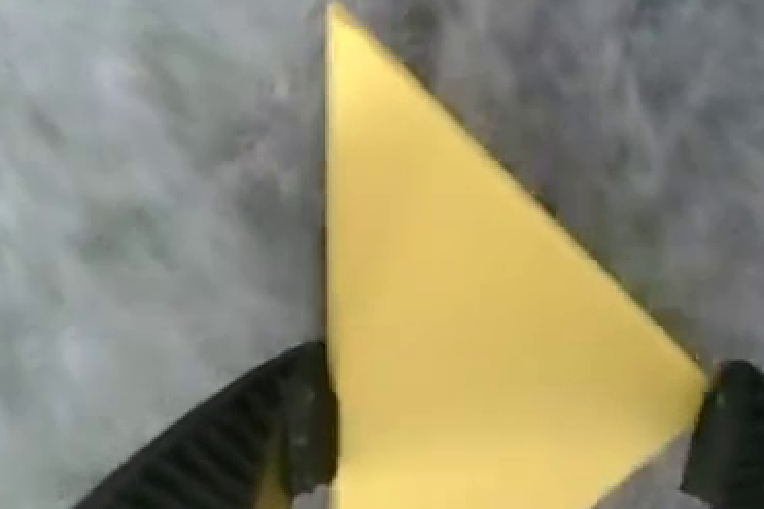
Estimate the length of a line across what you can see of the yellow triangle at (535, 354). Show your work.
Real size ≈ 4.3 cm
Edges: (330, 358), (682, 352)
Apparent size = sqrt((682 - 330)^2 + (358 - 352)^2) = 352 px
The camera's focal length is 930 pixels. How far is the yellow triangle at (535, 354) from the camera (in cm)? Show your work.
Depth = focal length * real size / apparent size = 930 * 4.3 / 352 = 11.4 cm
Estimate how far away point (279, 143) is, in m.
0.11
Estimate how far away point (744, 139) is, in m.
0.11
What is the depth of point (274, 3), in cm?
10.5
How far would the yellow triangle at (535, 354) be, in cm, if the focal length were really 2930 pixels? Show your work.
Depth = focal length * real size / apparent size = 2930 * 4.3 / 352 = 35.8 cm
